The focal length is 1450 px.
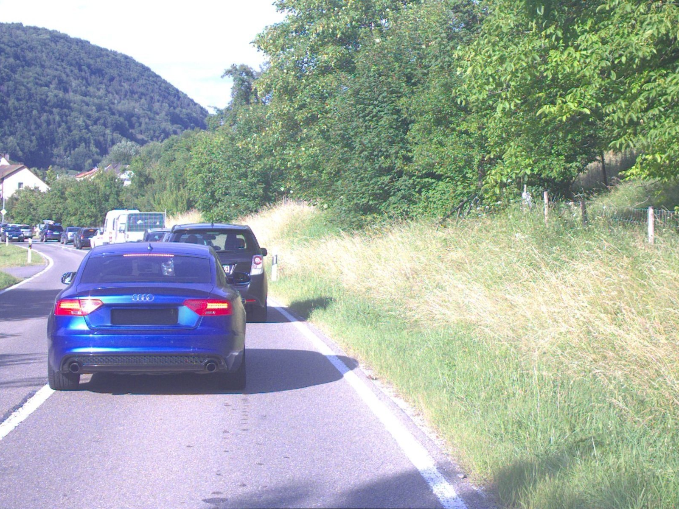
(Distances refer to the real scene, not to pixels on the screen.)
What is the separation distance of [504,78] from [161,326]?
10.7 m

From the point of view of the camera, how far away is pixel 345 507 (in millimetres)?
8085

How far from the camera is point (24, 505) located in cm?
806

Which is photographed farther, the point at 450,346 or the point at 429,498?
the point at 450,346

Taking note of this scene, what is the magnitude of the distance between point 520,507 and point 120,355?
17.8 ft

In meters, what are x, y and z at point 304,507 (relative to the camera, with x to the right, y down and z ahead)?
(-0.19, 1.39, 8.05)

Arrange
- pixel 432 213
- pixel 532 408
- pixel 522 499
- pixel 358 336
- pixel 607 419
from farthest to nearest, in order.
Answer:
1. pixel 432 213
2. pixel 358 336
3. pixel 532 408
4. pixel 607 419
5. pixel 522 499

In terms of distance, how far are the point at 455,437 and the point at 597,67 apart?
1068cm

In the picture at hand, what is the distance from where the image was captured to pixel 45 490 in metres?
8.52

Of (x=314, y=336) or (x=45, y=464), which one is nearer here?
(x=45, y=464)

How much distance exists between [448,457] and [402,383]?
4.61 m

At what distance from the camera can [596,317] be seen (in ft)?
41.8

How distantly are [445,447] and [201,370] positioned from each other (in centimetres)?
293

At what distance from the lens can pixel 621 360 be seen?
462 inches

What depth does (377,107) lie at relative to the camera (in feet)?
150

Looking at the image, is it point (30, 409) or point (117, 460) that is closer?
point (117, 460)

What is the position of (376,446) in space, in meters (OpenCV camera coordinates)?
(0.26, 1.36, 10.34)

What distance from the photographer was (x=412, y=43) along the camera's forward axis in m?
47.7

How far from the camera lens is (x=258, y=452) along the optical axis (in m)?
9.99

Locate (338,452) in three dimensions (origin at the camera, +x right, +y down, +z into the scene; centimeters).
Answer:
(-1, 137, 1014)

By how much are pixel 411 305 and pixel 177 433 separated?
13.9 metres

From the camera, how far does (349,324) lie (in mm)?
21132

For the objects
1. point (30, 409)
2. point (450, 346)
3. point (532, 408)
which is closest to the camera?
point (532, 408)
